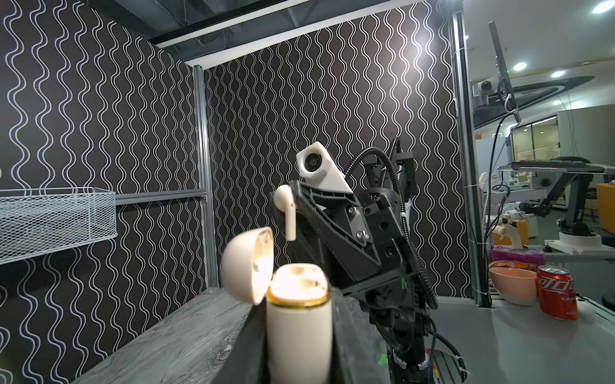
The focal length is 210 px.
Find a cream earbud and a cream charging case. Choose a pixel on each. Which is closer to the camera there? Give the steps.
Cream earbud: pixel (290, 216), depth ≈ 12.8 cm
Cream charging case: pixel (298, 319), depth ≈ 6.3 cm
Comparison: 6.3 < 12.8
Closer to the camera: cream charging case
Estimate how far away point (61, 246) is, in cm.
43.8
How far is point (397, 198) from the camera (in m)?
0.291
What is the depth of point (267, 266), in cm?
8.5
